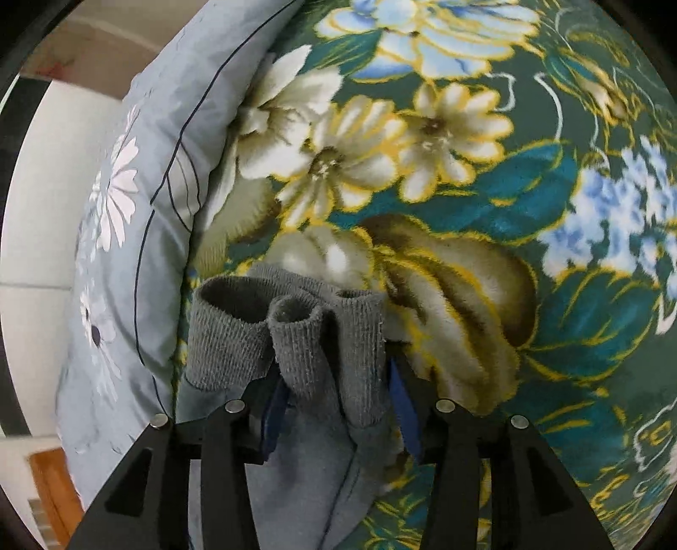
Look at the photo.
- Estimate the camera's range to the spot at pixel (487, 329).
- Approx. 0.093 m.
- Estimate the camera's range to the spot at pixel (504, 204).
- Approx. 0.090 m.
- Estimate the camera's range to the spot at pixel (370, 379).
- Approx. 0.100 m.
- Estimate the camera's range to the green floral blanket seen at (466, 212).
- Approx. 0.099 m.
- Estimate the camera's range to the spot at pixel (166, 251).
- Approx. 0.162 m.
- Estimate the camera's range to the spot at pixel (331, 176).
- Approx. 0.130 m.
